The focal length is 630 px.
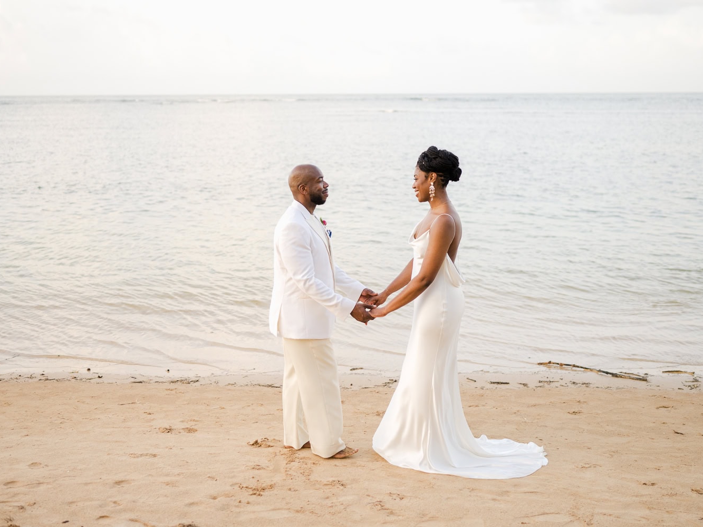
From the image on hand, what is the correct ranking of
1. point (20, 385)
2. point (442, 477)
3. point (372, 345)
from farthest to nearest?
point (372, 345), point (20, 385), point (442, 477)

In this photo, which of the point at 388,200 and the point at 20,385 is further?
the point at 388,200

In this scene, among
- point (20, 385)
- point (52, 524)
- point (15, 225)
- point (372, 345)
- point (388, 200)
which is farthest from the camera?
point (388, 200)

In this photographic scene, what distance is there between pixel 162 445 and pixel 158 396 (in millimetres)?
1654

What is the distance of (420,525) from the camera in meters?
3.65

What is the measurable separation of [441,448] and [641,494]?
136cm

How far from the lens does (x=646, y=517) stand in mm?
3769

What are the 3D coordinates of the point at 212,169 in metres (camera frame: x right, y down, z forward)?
(-6.74, -4.54, 30.71)

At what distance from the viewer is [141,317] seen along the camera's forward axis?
9.76m

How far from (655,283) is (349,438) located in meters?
8.85

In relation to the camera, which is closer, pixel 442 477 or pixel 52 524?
pixel 52 524

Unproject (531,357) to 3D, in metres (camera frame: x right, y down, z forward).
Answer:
(2.37, 1.23, 8.22)

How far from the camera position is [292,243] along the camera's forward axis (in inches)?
174

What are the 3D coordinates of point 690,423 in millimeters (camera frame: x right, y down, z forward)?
(3109, 1475, 5706)

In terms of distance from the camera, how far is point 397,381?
727 centimetres

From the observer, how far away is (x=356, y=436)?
5.38 meters

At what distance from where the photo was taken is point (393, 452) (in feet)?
15.4

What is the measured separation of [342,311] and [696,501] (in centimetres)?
263

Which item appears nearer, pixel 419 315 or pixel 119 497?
pixel 119 497

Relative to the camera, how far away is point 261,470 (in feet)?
14.6

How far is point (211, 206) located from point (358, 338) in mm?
13172

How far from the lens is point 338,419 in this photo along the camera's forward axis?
4.70m

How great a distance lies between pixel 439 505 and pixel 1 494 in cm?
266
